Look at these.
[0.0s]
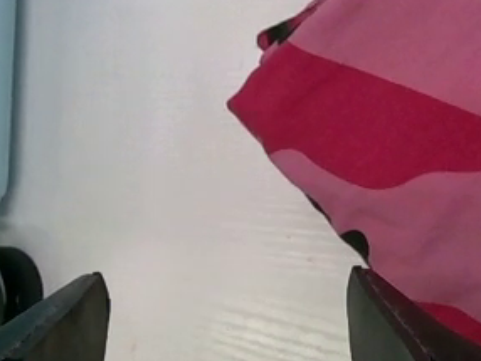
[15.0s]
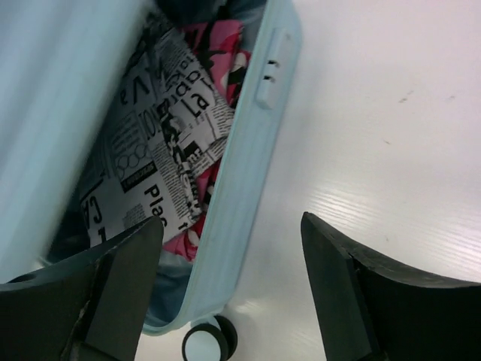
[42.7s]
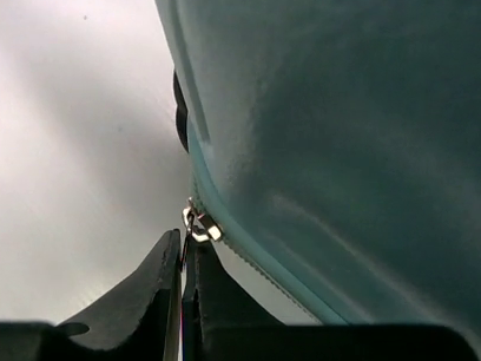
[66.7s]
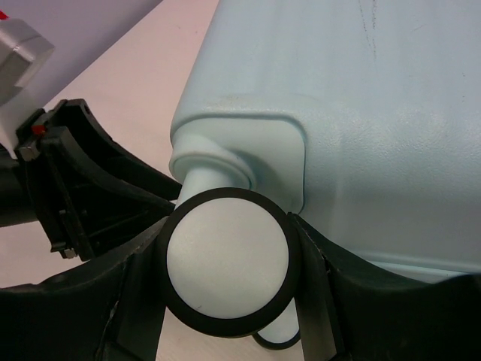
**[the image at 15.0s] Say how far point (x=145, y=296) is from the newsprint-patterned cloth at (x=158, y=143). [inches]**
10.5

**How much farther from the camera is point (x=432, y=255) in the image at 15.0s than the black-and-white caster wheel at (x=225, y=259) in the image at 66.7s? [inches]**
7.4

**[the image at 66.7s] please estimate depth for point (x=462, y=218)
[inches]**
5.0

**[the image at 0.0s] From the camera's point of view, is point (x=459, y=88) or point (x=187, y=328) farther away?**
point (x=187, y=328)

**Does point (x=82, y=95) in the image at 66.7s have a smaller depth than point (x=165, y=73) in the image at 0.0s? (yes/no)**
No.

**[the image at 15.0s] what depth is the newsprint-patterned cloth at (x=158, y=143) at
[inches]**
14.5

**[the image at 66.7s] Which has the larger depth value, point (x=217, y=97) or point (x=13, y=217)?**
point (x=13, y=217)

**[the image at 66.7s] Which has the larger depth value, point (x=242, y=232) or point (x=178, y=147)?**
point (x=178, y=147)

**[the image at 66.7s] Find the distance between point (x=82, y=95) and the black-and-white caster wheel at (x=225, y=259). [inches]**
24.3

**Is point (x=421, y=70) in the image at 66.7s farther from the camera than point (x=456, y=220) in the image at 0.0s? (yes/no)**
No.

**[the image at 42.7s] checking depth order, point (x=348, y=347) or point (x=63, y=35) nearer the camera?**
point (x=348, y=347)

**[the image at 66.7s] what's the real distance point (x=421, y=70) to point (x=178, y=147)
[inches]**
4.3

